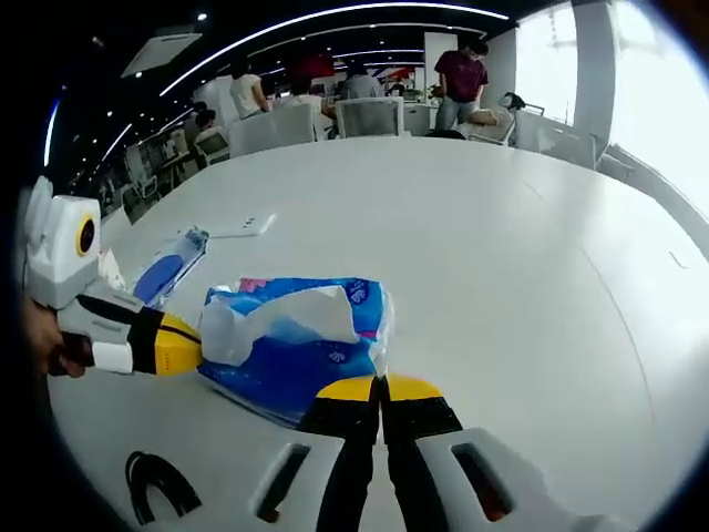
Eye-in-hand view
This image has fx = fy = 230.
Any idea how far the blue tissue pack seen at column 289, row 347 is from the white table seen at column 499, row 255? 23.6 centimeters
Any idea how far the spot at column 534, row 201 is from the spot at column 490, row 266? 24.5 centimeters
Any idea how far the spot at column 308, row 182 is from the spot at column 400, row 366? 40.1 centimeters
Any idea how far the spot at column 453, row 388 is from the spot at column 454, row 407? 1.5 centimeters
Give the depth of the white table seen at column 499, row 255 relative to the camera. 24.5 centimeters
